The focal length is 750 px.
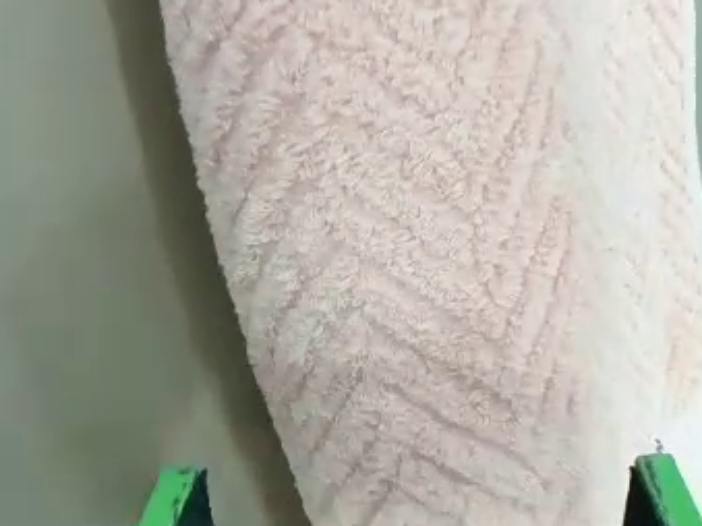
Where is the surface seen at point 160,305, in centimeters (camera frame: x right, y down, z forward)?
(-4.1, 0.9, 15.6)

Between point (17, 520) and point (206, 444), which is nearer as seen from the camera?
point (17, 520)

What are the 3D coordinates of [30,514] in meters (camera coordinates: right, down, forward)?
(-0.064, 0.049, 0.133)

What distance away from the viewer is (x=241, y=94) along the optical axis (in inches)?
4.89

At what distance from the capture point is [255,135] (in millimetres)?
126

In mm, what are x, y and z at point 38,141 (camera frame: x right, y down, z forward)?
(-60, -23, 134)

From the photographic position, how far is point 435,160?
13.5 centimetres

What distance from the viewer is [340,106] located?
12.7 cm

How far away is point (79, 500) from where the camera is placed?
14.1 centimetres

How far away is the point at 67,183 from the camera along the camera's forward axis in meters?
0.139

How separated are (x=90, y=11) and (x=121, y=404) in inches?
3.14

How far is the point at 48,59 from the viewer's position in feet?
0.440

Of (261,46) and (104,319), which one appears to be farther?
(104,319)

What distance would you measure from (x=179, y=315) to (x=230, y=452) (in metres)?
0.036

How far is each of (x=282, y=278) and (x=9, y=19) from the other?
7.2cm

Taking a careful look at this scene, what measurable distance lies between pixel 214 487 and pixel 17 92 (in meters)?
0.096

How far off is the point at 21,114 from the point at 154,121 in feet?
0.099

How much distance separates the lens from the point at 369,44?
0.415ft

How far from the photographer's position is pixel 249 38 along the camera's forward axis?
0.400 ft
